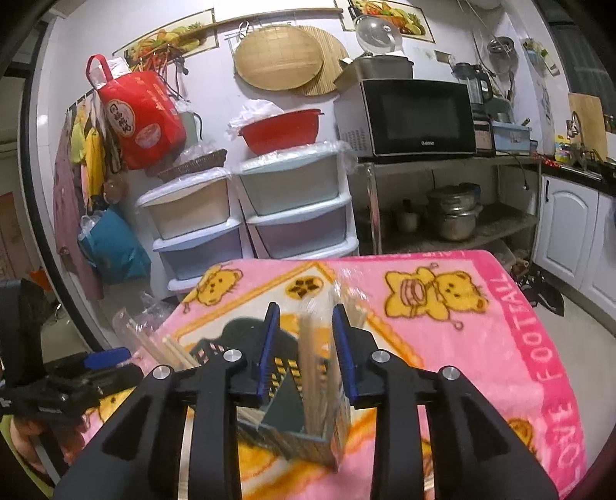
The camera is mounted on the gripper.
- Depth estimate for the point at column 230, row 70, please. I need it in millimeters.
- ~764 millimeters
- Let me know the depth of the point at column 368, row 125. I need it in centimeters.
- ~63.7 centimeters
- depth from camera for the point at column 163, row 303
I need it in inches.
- ~38.7 inches
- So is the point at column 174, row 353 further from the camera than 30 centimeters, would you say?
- no
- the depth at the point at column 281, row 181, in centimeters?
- ~66.1 centimeters
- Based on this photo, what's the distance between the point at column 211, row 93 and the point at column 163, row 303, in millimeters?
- ~996 millimeters
